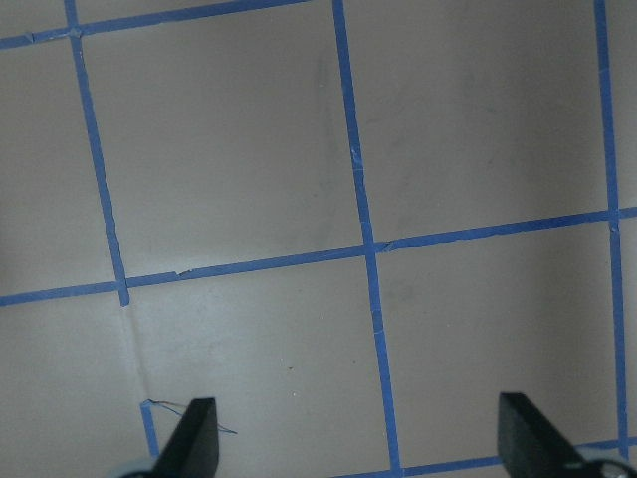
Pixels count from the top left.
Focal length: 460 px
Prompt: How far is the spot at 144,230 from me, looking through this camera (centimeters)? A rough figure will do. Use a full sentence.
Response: The range from the camera to the spot at 144,230 is 45 cm.

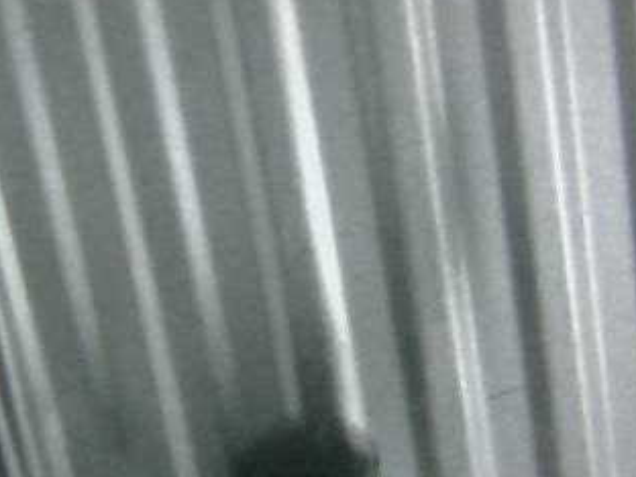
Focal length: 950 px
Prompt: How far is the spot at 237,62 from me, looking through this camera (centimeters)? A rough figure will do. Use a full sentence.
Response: The range from the camera to the spot at 237,62 is 14 cm.

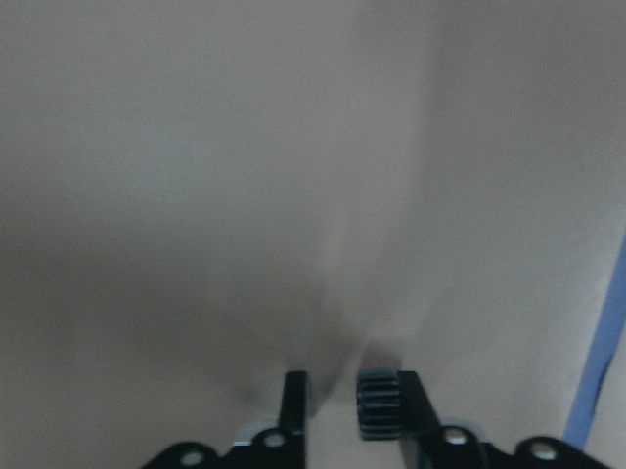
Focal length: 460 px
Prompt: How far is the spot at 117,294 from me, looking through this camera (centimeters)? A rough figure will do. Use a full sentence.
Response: The range from the camera to the spot at 117,294 is 16 cm.

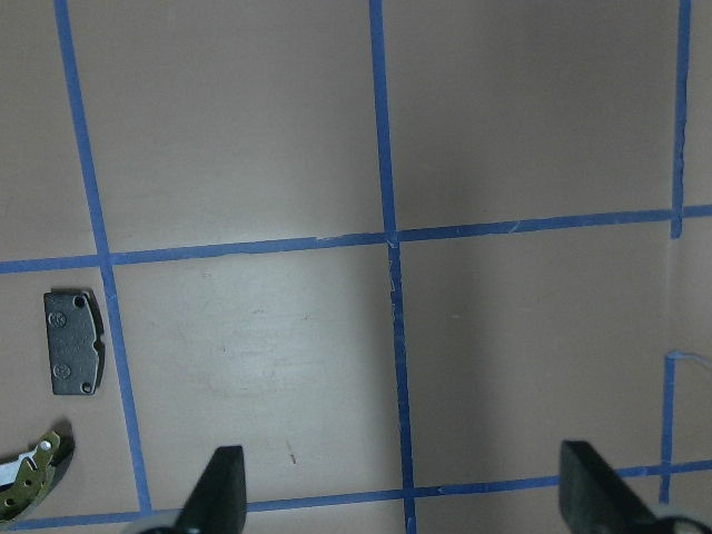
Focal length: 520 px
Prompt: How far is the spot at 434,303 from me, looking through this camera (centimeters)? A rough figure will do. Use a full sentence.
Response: The range from the camera to the spot at 434,303 is 45 cm.

